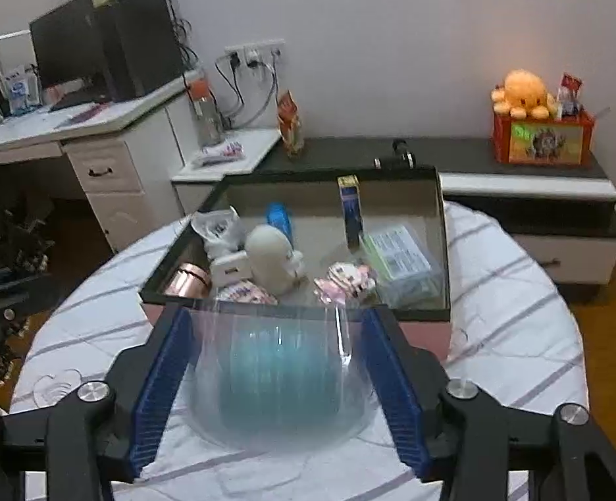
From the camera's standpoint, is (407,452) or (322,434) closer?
(407,452)

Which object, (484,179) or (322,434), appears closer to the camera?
(322,434)

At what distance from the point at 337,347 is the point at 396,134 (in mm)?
1412

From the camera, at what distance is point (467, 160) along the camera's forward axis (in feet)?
3.945

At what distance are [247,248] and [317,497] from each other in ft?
0.782

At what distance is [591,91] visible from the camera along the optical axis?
1.090 meters

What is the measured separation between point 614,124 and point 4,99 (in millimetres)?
3070

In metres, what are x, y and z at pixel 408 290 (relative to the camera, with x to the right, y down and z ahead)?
(0.090, 0.036, 0.357)

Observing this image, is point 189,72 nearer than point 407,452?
No

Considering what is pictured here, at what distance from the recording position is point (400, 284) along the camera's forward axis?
35.6 cm

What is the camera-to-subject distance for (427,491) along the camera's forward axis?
0.232 metres

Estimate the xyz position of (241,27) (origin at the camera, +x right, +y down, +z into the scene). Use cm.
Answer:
(-23.4, -81.5, 132.1)

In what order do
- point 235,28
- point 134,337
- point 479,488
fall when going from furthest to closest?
point 235,28, point 134,337, point 479,488

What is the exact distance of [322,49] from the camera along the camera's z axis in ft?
4.271

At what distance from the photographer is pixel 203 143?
4.941 feet

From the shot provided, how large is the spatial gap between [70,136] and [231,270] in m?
1.122

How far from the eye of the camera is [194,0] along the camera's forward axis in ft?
4.222

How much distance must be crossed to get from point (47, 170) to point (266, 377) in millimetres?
2682

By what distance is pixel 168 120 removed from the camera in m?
1.313

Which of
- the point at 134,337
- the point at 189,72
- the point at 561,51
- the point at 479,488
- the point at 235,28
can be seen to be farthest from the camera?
the point at 189,72

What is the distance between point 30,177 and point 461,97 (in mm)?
2558

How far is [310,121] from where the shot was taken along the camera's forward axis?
1.480m

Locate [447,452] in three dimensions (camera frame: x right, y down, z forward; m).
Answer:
(0.028, 0.040, 0.069)
